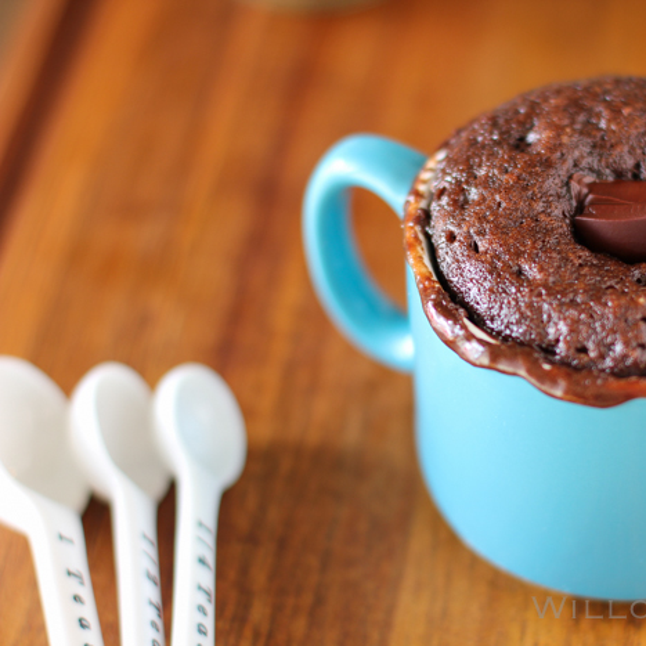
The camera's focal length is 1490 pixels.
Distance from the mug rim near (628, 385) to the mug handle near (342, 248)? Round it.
around 0.09 metres

